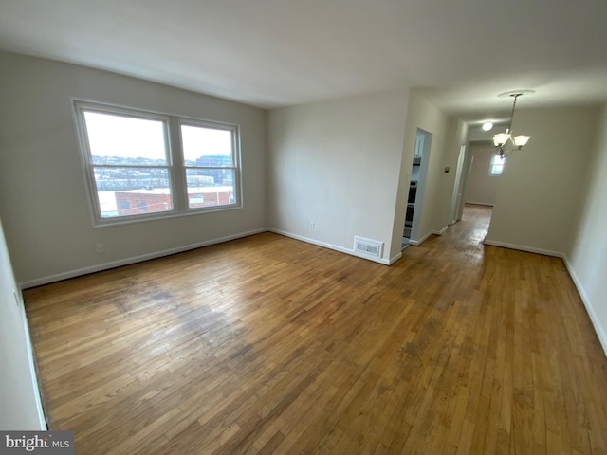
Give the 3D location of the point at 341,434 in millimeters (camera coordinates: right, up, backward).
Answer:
(221, -1191, -1410)

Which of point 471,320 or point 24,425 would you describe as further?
point 471,320

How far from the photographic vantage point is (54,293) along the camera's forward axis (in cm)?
278

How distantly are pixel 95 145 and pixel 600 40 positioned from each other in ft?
16.8

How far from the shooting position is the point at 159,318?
241 cm

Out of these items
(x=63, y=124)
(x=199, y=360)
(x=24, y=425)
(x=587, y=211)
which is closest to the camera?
(x=24, y=425)

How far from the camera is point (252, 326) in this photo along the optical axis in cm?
232

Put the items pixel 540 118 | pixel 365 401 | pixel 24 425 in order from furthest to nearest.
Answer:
1. pixel 540 118
2. pixel 365 401
3. pixel 24 425

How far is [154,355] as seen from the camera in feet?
6.38

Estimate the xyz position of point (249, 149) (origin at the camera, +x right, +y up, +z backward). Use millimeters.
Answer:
(-1071, 1564, -4906)

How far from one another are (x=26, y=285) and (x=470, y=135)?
859 cm

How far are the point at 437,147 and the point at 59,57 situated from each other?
18.4 ft

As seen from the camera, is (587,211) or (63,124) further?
(587,211)

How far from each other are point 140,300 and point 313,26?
10.2 feet

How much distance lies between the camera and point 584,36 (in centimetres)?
186

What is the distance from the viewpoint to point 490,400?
5.39 feet

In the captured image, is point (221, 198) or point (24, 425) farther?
point (221, 198)

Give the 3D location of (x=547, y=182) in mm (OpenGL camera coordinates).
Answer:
(4335, 800, -4355)

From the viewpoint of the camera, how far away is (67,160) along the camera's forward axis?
9.61 feet

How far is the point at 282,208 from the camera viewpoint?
5.26 m

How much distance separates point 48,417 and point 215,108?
418 cm

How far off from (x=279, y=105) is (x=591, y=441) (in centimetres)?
520

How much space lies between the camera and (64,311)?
8.05 feet
